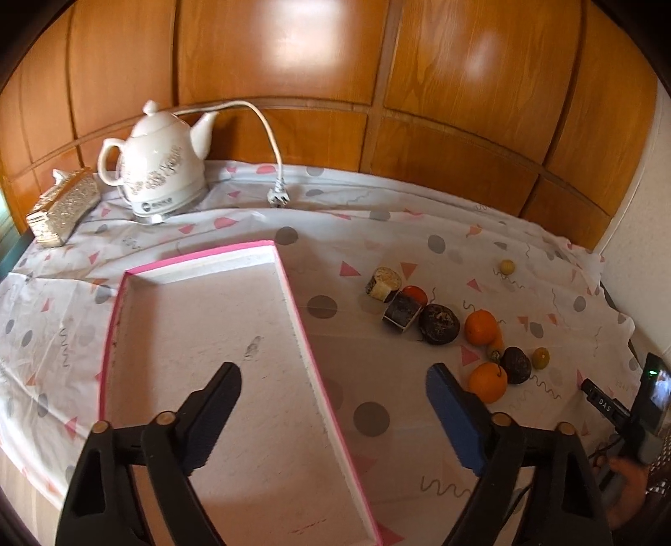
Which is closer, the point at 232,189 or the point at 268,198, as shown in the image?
the point at 268,198

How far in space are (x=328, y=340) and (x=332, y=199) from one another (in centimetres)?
26.0

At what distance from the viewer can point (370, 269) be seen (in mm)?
310

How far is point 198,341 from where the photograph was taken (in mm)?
212

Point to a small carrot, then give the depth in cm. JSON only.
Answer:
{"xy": [496, 342], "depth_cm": 23.6}

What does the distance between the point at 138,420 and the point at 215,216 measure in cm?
26.8

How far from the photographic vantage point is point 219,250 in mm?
259

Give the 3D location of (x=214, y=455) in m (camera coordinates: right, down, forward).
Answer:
(-0.089, 0.122, 0.150)

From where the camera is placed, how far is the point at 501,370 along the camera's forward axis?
7.83 inches

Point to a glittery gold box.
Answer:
(63,207)

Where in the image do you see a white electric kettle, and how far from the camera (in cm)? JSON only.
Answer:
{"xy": [157, 167], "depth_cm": 27.8}

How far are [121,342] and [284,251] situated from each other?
0.215 metres

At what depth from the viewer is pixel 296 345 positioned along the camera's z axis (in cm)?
22.4

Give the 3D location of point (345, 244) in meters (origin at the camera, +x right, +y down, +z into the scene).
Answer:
(0.016, -0.062, 0.332)

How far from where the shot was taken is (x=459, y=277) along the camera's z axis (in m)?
0.328

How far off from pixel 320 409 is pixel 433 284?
0.695 ft

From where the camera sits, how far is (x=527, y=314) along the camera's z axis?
0.300 meters

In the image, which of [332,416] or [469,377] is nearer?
[332,416]

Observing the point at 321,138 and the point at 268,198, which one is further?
the point at 321,138

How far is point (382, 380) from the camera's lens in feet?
0.705
